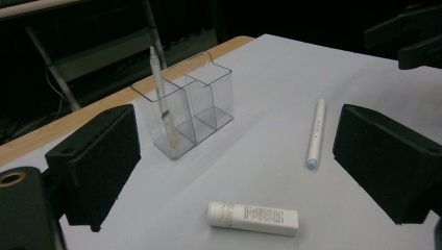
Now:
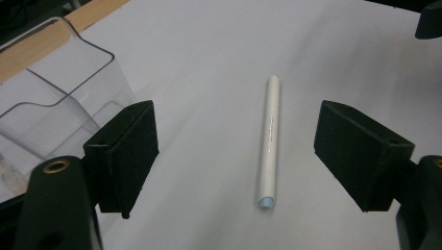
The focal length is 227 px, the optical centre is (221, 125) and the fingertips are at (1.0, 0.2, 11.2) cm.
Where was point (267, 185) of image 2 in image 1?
[313, 154]
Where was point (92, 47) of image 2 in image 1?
[218, 67]
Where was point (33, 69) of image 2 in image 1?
[188, 75]
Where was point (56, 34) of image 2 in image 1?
[201, 60]
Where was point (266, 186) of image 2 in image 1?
[313, 154]
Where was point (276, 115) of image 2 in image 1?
[322, 119]
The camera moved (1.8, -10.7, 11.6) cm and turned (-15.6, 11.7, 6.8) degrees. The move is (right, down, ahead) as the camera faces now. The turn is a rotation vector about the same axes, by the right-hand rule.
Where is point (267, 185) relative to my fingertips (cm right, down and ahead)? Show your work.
Same point in image 1: (313, 154)
Lens distortion: small
With the camera's turn undone = (313, 154) rotated by (15.6, -11.7, -6.8) degrees = (262, 84)
Disparity in y = 84 − 185 = -101 px
Pixels from centre = 84 − 125 = -41 px
Depth = (focal length × move down − pixels from centre × move ahead) ÷ disparity = (227 × (-10.7) − (-41) × 11.6) ÷ (-101) = (-2428.9 − (-475.6)) ÷ (-101) = -1953.3 ÷ (-101) = 19.3 cm
Right of the camera = (x − centre x) × depth ÷ focal length = (267 − 221) × 19.3 ÷ 227 = 3.9 cm
Down from the camera = (y − centre y) × depth ÷ focal length = (185 − 125) × 19.3 ÷ 227 = 5.1 cm
Offset = (right, down, depth) − fingertips = (3.9, 5.1, 19.3) − (1.0, 0.2, 11.2) = (2.9, 4.9, 8.1) cm
Between the fingers? no
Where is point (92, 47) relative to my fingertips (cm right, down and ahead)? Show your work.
Same point in image 1: (218, 67)
Lens distortion: small
With the camera's turn undone = (218, 67) rotated by (15.6, -11.7, -6.8) degrees = (155, -5)
Disparity in x = 155 − 92 = 63 px
Pixels from centre = 155 − 221 = -66 px
Depth = (focal length × move right − pixels from centre × move ahead) ÷ disparity = (227 × 1.8 − (-66) × 11.6) ÷ 63 = (408.6 − (-765.6)) ÷ 63 = 1174.2 ÷ 63 = 18.6 cm
Right of the camera = (x − centre x) × depth ÷ focal length = (92 − 221) × 18.6 ÷ 227 = -10.6 cm
Down from the camera = (y − centre y) × depth ÷ focal length = (47 − 125) × 18.6 ÷ 227 = -6.4 cm
Offset = (right, down, depth) − fingertips = (-10.6, -6.4, 18.6) − (1.0, 0.2, 11.2) = (-11.6, -6.6, 7.4) cm
Between the fingers? no
